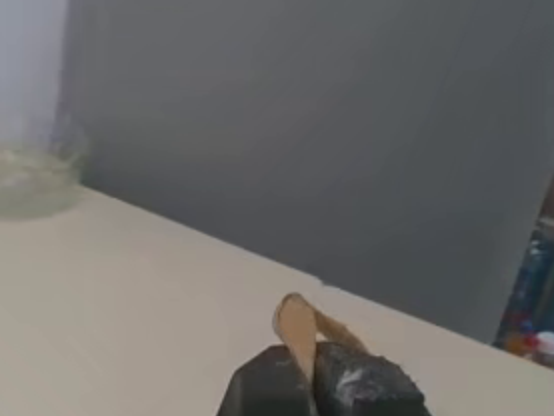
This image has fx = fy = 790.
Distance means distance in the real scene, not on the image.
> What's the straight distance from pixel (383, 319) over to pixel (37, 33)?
about 520 mm
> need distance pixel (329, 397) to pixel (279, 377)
about 7 mm
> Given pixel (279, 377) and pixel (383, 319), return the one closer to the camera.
pixel (279, 377)
